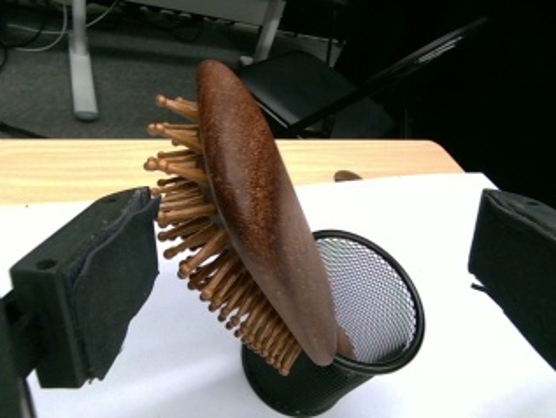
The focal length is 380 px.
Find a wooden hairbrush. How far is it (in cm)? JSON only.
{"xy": [230, 218], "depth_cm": 8.8}
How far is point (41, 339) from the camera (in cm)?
6.7
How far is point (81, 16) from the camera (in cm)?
131.9
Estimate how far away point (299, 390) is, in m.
0.230
